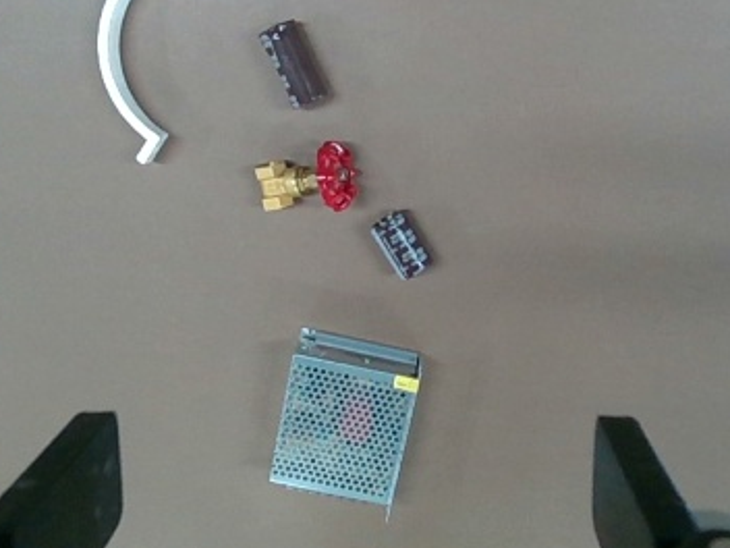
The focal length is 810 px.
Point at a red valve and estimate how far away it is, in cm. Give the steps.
Pixel: (339, 177)
Endpoints: (337, 142), (337, 210)
Size in the image = 210 − 142 = 68 px
Real size ≈ 5.0 cm
Distance = focal length × real size / size in the image = 810 × 5.0 / 68 = 59.6 cm
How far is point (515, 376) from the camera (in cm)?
64.7
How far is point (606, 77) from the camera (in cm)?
60.8
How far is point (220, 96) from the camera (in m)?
0.618
